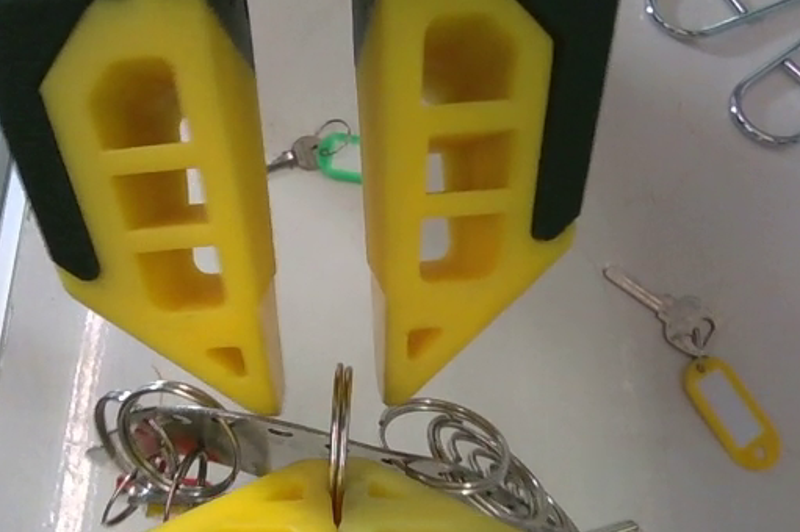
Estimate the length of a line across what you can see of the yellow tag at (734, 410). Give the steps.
Actual span ~ 2.2 cm
Edges: (711, 428), (752, 398)
Span in the image = sqrt((752 - 711)**2 + (428 - 398)**2) = 51 px
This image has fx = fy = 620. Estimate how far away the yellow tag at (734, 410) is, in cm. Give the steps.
Distance from the camera = focal length * actual span / span in the image = 620 * 2.2 / 51 = 26.7 cm
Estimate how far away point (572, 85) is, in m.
0.072
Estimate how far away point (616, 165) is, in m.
0.283
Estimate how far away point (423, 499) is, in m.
0.077
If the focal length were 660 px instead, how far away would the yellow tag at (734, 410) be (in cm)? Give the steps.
Distance from the camera = focal length * actual span / span in the image = 660 * 2.2 / 51 = 28.5 cm
